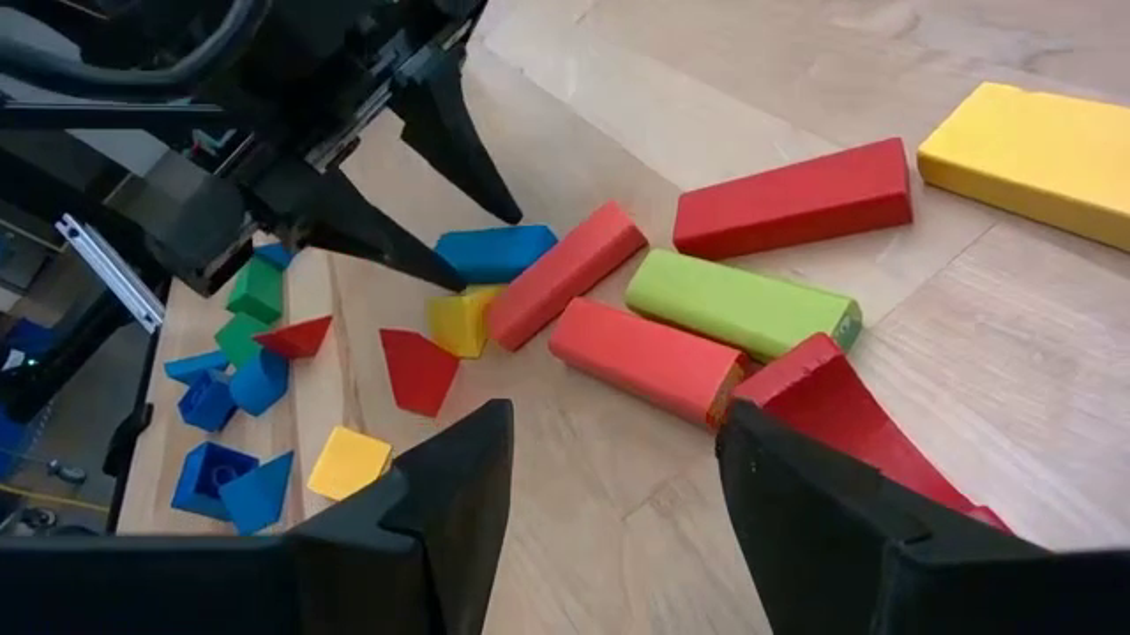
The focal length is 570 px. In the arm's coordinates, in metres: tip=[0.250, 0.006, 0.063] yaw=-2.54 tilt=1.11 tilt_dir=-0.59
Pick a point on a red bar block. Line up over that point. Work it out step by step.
Red bar block: at (837, 194)
Spot straight below the gripper: (770, 516)
Gap right in the picture ~ 0.046 m
Gap up in the picture ~ 0.091 m
Picture right, in the arm's axes = (cos(yaw), sin(yaw)) = (cos(-2.54), sin(-2.54)) = (-0.824, -0.566)
Picture up, in the arm's axes = (-sin(yaw), cos(yaw)) = (0.566, -0.824)
Move = gap right * picture right + gap up * picture up = 0.046 * (-0.824, -0.566) + 0.091 * (0.566, -0.824) = (0.014, -0.101) m
Target = tip + move = (0.250, 0.006) + (0.014, -0.101) = (0.264, -0.095) m
Length of the move = sqrt(0.014**2 + (-0.101)**2) = 0.102 m
Lined up already (within 0.02 m)? 0.102 >= 0.02, so no
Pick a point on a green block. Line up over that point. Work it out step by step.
Green block: at (754, 311)
Spot straight below the gripper: (770, 516)
Gap right in the picture ~ 0.012 m (as if seen from straight overhead; perspective puts the point's pixel left of the landing spot)
Gap up in the picture ~ 0.058 m
Picture right, in the arm's axes = (cos(yaw), sin(yaw)) = (cos(-2.54), sin(-2.54)) = (-0.824, -0.566)
Picture up, in the arm's axes = (-sin(yaw), cos(yaw)) = (0.566, -0.824)
Move = gap right * picture right + gap up * picture up = 0.012 * (-0.824, -0.566) + 0.058 * (0.566, -0.824) = (0.023, -0.055) m
Target = tip + move = (0.250, 0.006) + (0.023, -0.055) = (0.273, -0.049) m
Length of the move = sqrt(0.023**2 + (-0.055)**2) = 0.060 m
Lined up already (within 0.02 m)? 0.060 >= 0.02, so no
